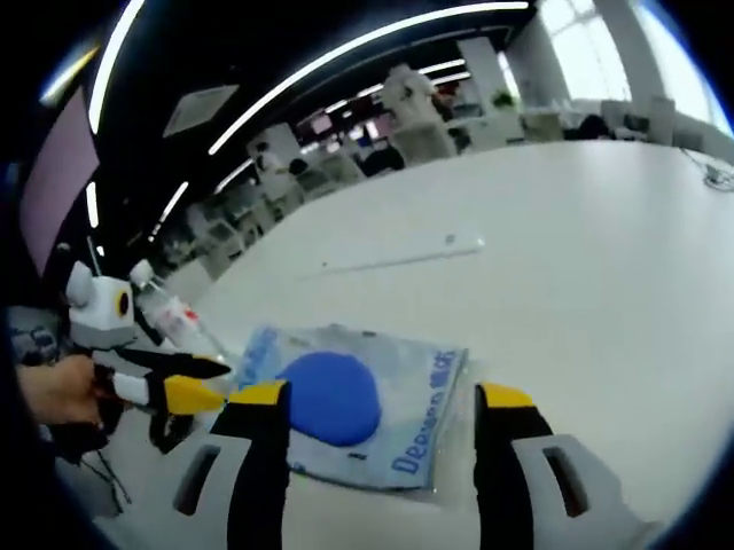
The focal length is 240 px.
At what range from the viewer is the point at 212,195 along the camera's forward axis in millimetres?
4129

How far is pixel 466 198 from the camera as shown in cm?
39.4

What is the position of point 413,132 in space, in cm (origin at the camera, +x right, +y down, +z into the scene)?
(26.7, -115.8, 164.4)

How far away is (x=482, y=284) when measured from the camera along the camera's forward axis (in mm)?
217

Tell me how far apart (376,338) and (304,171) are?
305.6cm

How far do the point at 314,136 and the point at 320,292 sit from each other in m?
3.550

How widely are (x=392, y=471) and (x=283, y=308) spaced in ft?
0.902

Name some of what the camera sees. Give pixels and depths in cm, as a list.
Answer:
- bottle [172, 311]: 21.8 cm

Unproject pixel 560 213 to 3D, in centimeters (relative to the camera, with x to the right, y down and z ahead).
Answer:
(24.3, -8.9, 25.2)

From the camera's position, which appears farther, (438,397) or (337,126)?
(337,126)

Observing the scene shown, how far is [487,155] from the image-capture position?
610 millimetres

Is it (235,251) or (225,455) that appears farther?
(235,251)

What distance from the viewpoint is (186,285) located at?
155.6 cm

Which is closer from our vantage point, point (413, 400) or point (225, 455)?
point (225, 455)

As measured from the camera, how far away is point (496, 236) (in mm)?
270

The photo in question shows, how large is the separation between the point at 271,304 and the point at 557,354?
0.370 metres

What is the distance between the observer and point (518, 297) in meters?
0.186

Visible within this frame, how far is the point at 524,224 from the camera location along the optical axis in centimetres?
26.7
